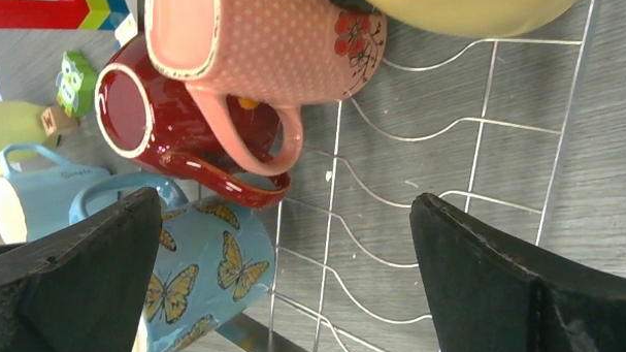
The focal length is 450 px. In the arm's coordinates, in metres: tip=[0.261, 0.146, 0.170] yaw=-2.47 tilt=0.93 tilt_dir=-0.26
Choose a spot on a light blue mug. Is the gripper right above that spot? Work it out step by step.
Light blue mug: at (33, 194)
Spot straight below the gripper: (453, 138)
Error right in the image ≈ -0.385 m
Error up in the image ≈ -0.083 m
Image right, in the arm's axes = (cos(yaw), sin(yaw)) = (cos(-2.47), sin(-2.47)) = (-0.783, -0.622)
Image up, in the arm's axes = (-sin(yaw), cos(yaw)) = (0.622, -0.783)
Move = error right · image right + error up · image up = -0.385 · (-0.783, -0.622) + (-0.083) · (0.622, -0.783) = (0.250, 0.304) m
Goal = tip + move = (0.261, 0.146) + (0.250, 0.304) = (0.511, 0.450) m
Length of the move = √(0.250² + 0.304²) = 0.394 m
Lined up (within 0.02 m)? 0.394 ≥ 0.02, so no
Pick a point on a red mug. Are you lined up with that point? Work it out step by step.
Red mug: at (158, 132)
Spot straight below the gripper: (453, 138)
Error right in the image ≈ -0.120 m
Error up in the image ≈ 0.008 m
Image right, in the arm's axes = (cos(yaw), sin(yaw)) = (cos(-2.47), sin(-2.47)) = (-0.783, -0.622)
Image up, in the arm's axes = (-sin(yaw), cos(yaw)) = (0.622, -0.783)
Move = error right · image right + error up · image up = -0.120 · (-0.783, -0.622) + 0.008 · (0.622, -0.783) = (0.099, 0.068) m
Goal = tip + move = (0.261, 0.146) + (0.099, 0.068) = (0.360, 0.214) m
Length of the move = √(0.099² + 0.068²) = 0.120 m
Lined up (within 0.02 m)? 0.120 ≥ 0.02, so no
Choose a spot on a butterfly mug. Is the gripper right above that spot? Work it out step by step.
Butterfly mug: at (209, 282)
Spot straight below the gripper: (453, 138)
Error right in the image ≈ -0.104 m
Error up in the image ≈ -0.085 m
Image right, in the arm's axes = (cos(yaw), sin(yaw)) = (cos(-2.47), sin(-2.47)) = (-0.783, -0.622)
Image up, in the arm's axes = (-sin(yaw), cos(yaw)) = (0.622, -0.783)
Move = error right · image right + error up · image up = -0.104 · (-0.783, -0.622) + (-0.085) · (0.622, -0.783) = (0.029, 0.131) m
Goal = tip + move = (0.261, 0.146) + (0.029, 0.131) = (0.290, 0.277) m
Length of the move = √(0.029² + 0.131²) = 0.134 m
Lined up (within 0.02 m)? 0.134 ≥ 0.02, so no
